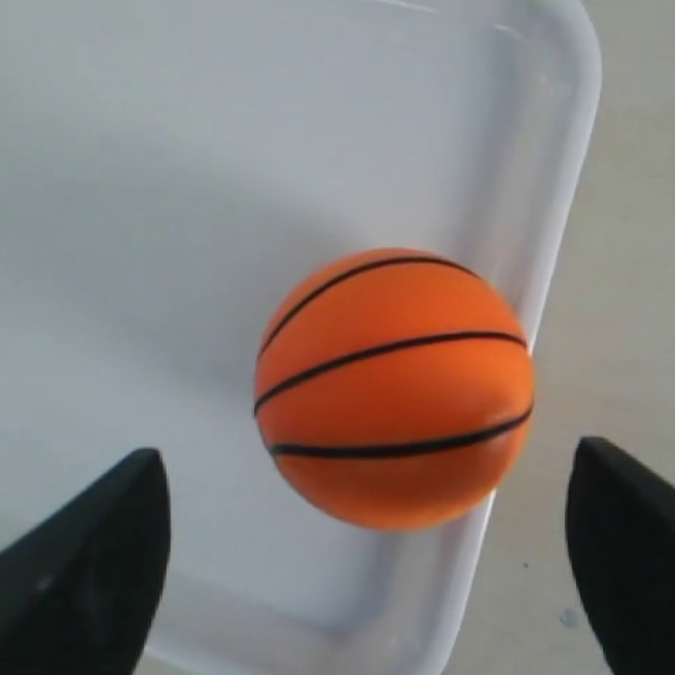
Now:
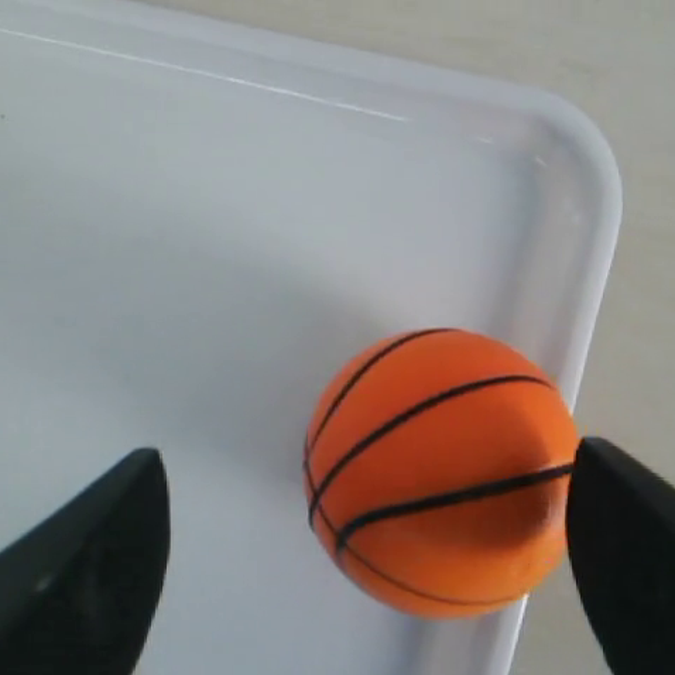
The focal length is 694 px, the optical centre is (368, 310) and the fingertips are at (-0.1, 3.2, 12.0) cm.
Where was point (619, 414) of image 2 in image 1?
[594, 305]
